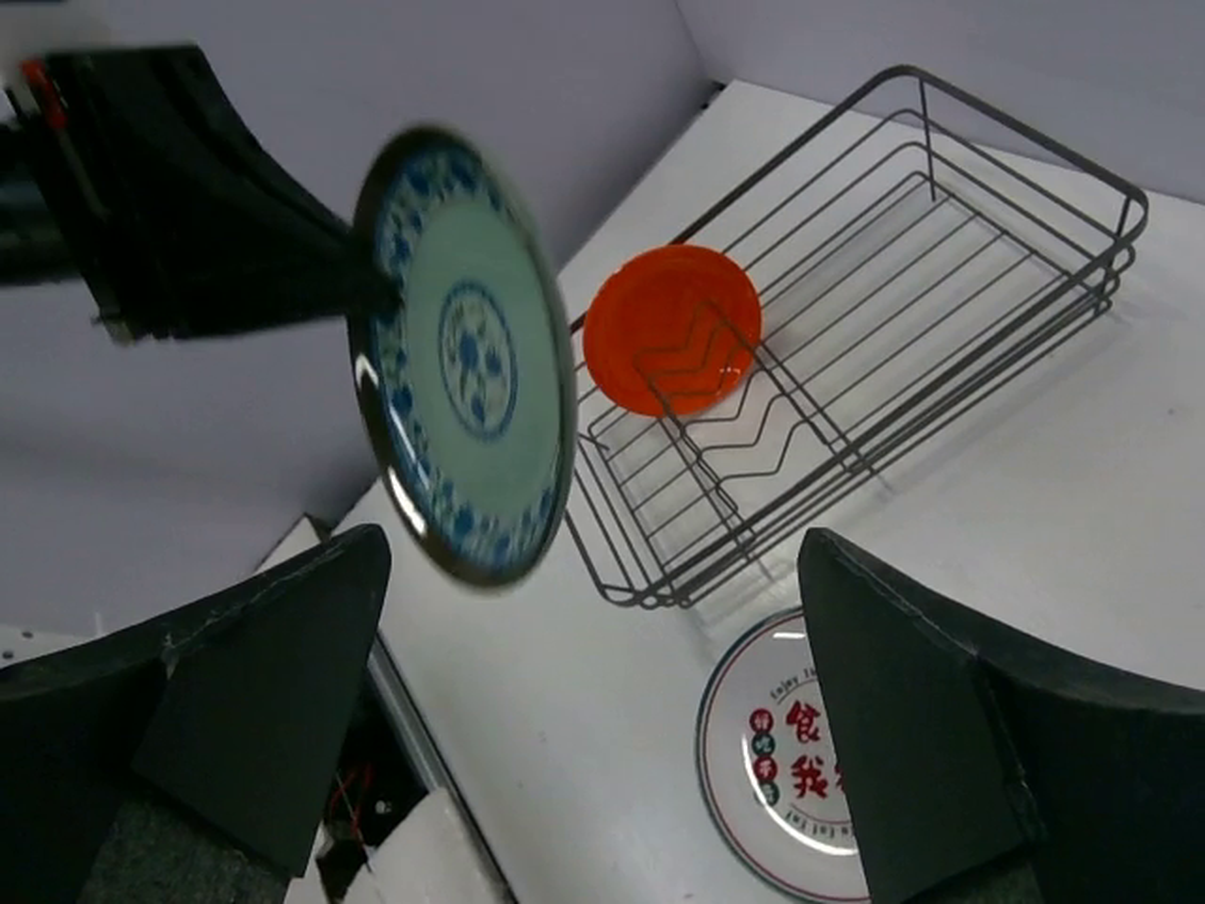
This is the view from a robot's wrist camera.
(1) The orange plate located at (673, 330): how wide? Roughly is fine. Say it as you would aloud.
Solution: one hundred fifty-two millimetres
(2) what is distance between the orange plate located at (673, 330) and the teal plate located at (462, 358)
Roughly is fine. Say it as you would aloud.
Solution: three hundred sixty-nine millimetres
(3) From the camera, how far is the orange plate located at (673, 330)? Roughly is fine. Say it as you would aloud.
Solution: six hundred sixteen millimetres
(4) How far is the white plate located at (791, 754) located from the rack located at (942, 245)? Roughly is fine. Say it as you would aloud.
Solution: four hundred nine millimetres
(5) How far away does the rack located at (942, 245) sit from the point where this was shot? Roughly is fine. Say it as you would aloud.
Solution: five hundred ninety-four millimetres
